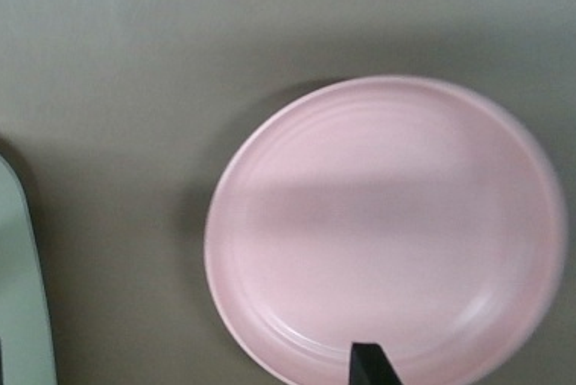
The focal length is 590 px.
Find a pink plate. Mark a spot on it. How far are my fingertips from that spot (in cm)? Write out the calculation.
Where the fingertips would meet: at (177, 374), depth ~ 16.4 cm
Pink plate: at (386, 213), depth ~ 34.8 cm
Ahead = object depth - fingertip depth = 34.8 - 16.4 = 18.4 cm
Right of the fingertips ~ 11.2 cm
Down from the fingertips ~ -2.5 cm
Total distance = sqrt(ahead**2 + right**2 + down**2) = sqrt(18.4**2 + 11.2**2 + (-2.5)**2) = 21.7 cm
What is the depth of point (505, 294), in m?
0.348
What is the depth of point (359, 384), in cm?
13.9
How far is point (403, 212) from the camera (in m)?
0.348
